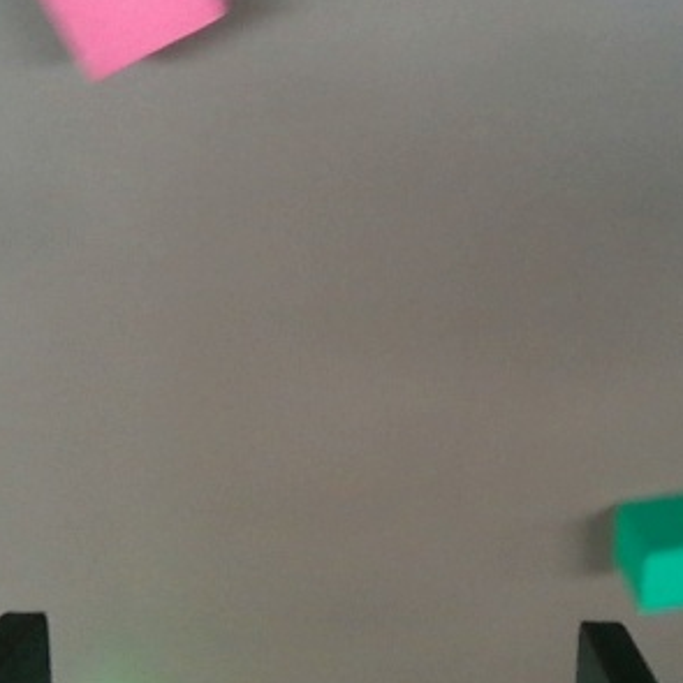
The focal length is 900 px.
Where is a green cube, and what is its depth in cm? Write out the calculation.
Location: (670, 552)
Edge pixels: (661, 496), (675, 606)
Size in the image = √((675 - 661)² + (606 - 496)²) = 111 px
Physical size ≈ 6.9 cm
Distance = focal length · physical size / size in the image = 900 · 6.9 / 111 = 55.9 cm
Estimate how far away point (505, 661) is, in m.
0.645
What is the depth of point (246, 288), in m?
0.479
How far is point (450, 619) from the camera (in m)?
0.617
